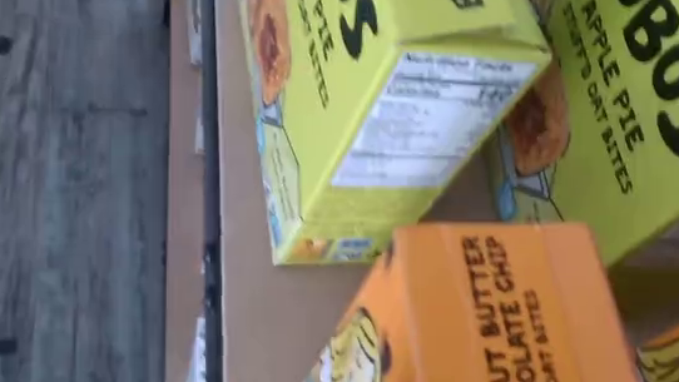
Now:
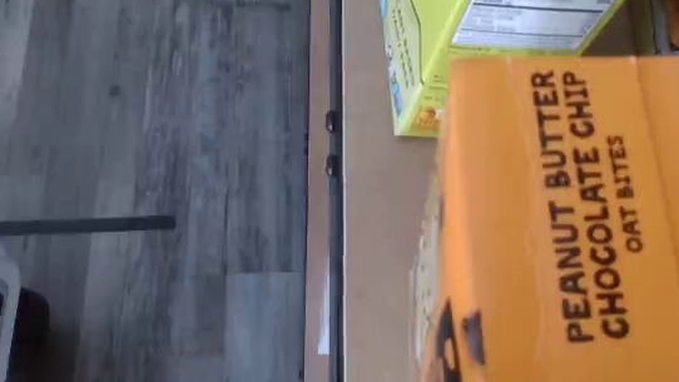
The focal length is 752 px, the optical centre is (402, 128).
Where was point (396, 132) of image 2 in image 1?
[274, 261]
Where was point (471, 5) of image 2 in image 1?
[349, 155]
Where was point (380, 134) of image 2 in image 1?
[258, 264]
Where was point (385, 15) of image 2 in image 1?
[262, 151]
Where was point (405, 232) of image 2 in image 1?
[286, 360]
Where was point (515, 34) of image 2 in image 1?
[387, 177]
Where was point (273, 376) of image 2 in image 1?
out of view
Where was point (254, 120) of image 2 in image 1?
[108, 231]
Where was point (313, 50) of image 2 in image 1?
[173, 157]
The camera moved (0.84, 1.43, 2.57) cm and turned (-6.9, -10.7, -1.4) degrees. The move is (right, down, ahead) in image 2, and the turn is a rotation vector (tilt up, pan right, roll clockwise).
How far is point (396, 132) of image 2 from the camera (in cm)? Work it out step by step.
In image 1: (274, 261)
Lens distortion: small
Corrected for the turn = (274, 261) rotated by (6.9, 10.7, 1.4) degrees = (415, 166)
Parallax in y = 166 - 132 = 34 px
Pixels from centre = 166 - 128 = 38 px
Depth = (focal length × move down - pixels from centre × move ahead) / parallax = (752 × 1.43 - 38 × 2.57) / 34 = (1075.36 - 97.66) / 34 = 977.7 / 34 = 28.8 cm
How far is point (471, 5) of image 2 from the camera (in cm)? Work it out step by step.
In image 1: (349, 155)
Lens distortion: small
Corrected for the turn = (349, 155) rotated by (6.9, 10.7, 1.4) degrees = (491, 64)
Parallax in y = 64 - 5 = 59 px
Pixels from centre = 64 - 128 = -64 px
Depth = (focal length × move down - pixels from centre × move ahead) / parallax = (752 × 1.43 - (-64) × 2.57) / 59 = (1075.36 - (-164.48)) / 59 = 1239.84 / 59 = 21.0 cm
